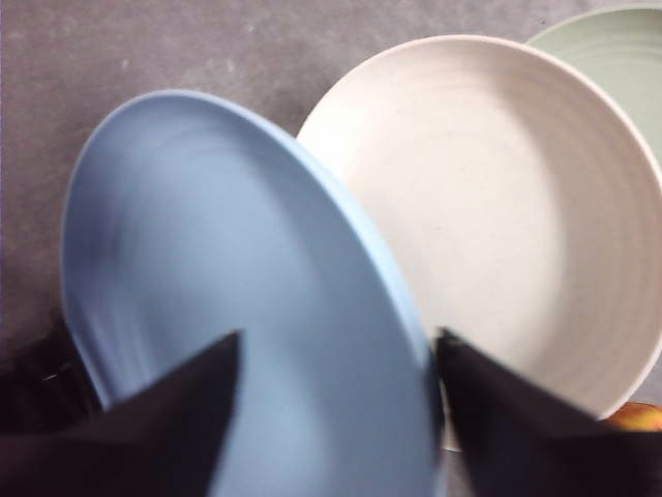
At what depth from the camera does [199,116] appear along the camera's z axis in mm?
157

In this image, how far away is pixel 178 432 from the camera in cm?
9.1

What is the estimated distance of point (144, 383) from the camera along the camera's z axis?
8.14 inches

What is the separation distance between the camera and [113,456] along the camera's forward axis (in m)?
0.071

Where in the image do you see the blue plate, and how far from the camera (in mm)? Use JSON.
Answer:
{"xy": [239, 300], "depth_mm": 179}

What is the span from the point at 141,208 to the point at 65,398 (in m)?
0.109

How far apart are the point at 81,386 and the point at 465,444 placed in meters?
0.205

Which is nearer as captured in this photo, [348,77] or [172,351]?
[172,351]

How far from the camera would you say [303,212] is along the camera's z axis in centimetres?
14.5

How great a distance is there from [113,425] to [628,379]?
187mm

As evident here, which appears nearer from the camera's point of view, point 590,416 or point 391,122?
point 590,416

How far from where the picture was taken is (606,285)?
19.5 cm

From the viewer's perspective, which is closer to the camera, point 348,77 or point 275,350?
point 275,350

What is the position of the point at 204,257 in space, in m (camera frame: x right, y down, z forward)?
(-0.053, 0.003, 0.185)

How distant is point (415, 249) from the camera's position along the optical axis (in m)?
0.259

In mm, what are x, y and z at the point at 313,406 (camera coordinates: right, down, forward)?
(-9, 54, 161)

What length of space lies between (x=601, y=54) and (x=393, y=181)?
0.572 ft

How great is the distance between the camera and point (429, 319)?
0.260m
